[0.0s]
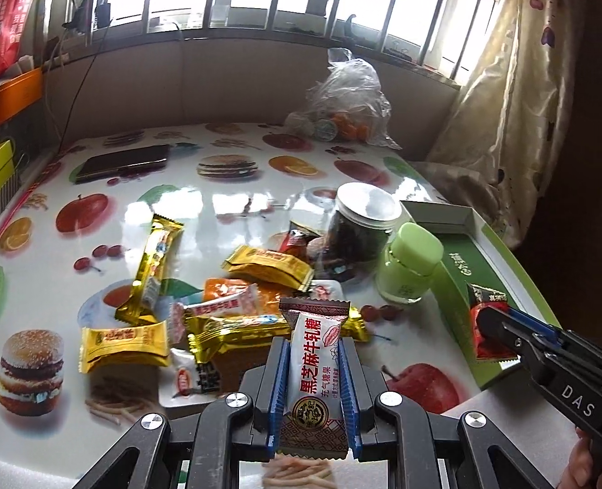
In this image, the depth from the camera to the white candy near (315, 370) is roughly 97 millimetres.
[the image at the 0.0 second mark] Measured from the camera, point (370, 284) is 274 millimetres away.
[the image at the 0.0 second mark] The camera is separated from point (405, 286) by 242 millimetres.
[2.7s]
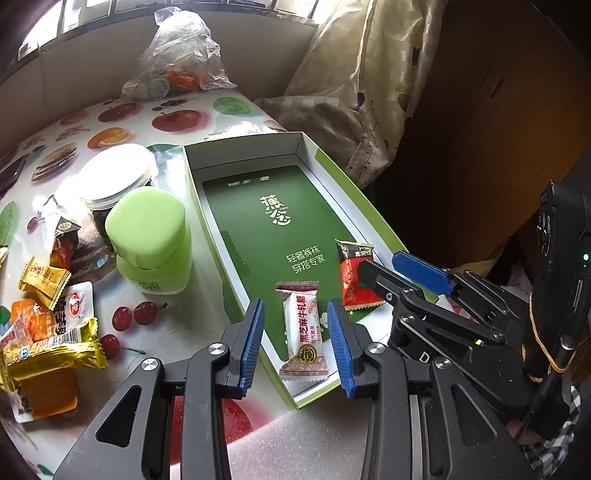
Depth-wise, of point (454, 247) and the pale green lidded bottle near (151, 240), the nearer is the pale green lidded bottle near (151, 240).
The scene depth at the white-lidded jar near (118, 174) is 125 millimetres.
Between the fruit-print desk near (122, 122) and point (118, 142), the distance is 75 millimetres.
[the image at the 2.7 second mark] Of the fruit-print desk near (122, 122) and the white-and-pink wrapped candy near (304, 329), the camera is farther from the fruit-print desk.
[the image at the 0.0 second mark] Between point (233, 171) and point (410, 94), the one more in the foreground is point (233, 171).
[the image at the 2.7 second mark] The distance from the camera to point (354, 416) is 130 millimetres.
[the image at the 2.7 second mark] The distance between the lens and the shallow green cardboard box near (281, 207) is 224 millimetres.
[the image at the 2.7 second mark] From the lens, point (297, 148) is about 275 millimetres away.
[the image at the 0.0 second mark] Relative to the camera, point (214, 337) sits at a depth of 176 millimetres.
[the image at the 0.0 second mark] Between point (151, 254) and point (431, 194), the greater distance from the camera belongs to point (431, 194).
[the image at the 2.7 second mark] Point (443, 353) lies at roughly 72 millimetres from the camera.
